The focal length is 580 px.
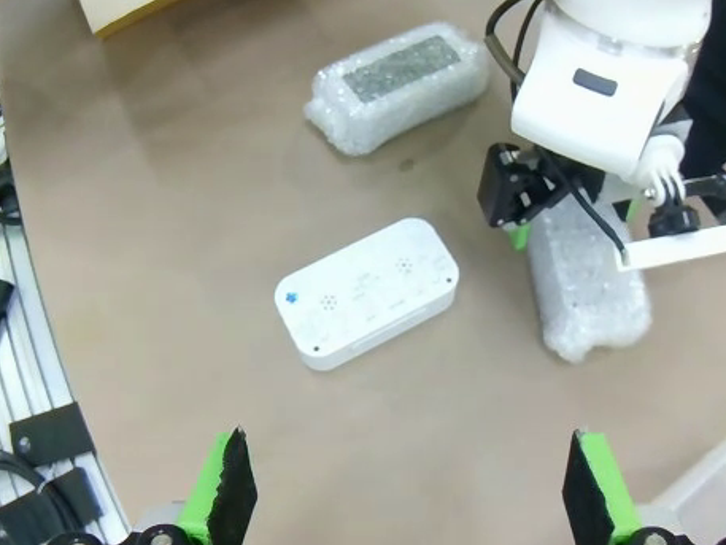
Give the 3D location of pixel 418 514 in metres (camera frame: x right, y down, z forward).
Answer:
(0.041, 0.182, 0.410)

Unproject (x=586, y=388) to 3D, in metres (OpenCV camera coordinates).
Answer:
(0.183, 0.095, 0.442)

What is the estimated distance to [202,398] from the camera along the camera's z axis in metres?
0.450

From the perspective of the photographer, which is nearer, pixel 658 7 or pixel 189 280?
pixel 658 7

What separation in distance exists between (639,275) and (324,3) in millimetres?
452

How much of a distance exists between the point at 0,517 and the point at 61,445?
4.92 inches

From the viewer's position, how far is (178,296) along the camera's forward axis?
0.484m

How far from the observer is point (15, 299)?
0.651 metres

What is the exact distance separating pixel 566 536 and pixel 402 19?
0.540m

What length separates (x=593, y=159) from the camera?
25.3 centimetres

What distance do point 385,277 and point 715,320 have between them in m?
0.309

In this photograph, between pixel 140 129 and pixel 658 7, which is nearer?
pixel 658 7

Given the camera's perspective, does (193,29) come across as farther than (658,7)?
Yes

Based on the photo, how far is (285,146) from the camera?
539mm

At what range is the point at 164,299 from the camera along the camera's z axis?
48.4 cm

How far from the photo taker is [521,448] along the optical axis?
1.398 feet

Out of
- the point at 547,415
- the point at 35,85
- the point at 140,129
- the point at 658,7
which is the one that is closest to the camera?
the point at 658,7

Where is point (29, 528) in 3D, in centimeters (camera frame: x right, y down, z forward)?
(-37.4, 28.3, 52.4)

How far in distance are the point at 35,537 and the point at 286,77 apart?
572 millimetres

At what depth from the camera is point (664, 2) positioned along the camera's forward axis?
0.686 feet

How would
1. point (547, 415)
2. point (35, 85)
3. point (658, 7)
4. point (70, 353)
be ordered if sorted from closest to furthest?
point (658, 7) < point (547, 415) < point (70, 353) < point (35, 85)

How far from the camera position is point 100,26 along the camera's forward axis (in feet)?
1.563

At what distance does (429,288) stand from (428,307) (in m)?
0.016
